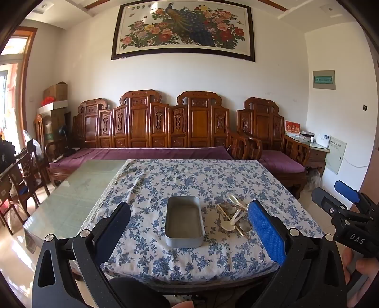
The distance from the metal tray at (185, 220) to the wooden sofa at (151, 128) is 52.0 in.
Going straight from the table at (78, 189) to pixel (103, 87) covers 58.6 in.
Of the wooden sofa at (151, 128) and pixel (131, 208), nearest the camera position is pixel (131, 208).
The metal tray at (185, 220) sits 20.2 in from the camera.
